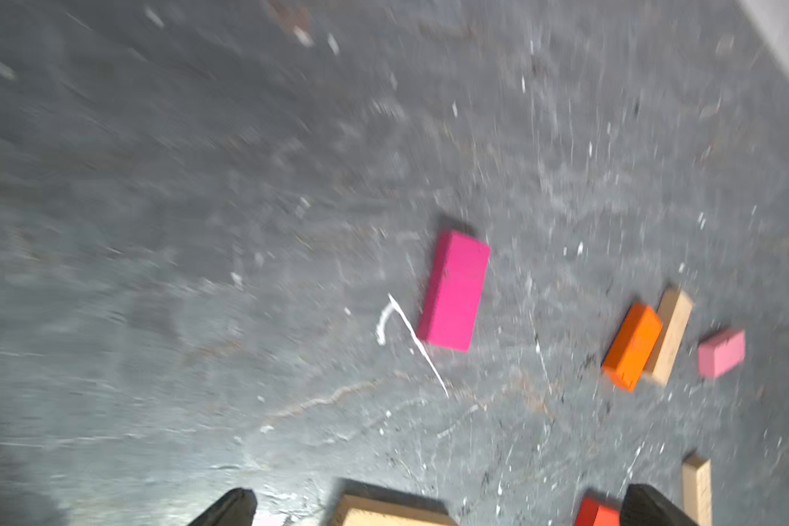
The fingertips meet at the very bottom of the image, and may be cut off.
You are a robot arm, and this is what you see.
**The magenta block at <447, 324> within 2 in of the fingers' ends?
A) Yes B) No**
B

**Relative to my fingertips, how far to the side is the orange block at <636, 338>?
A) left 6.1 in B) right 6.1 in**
B

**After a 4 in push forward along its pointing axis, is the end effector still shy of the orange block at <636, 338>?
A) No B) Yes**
B

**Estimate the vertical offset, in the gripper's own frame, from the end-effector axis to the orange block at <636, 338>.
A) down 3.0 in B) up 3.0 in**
A

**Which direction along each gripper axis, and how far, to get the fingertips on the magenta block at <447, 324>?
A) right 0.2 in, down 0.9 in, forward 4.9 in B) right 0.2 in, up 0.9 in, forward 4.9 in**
A

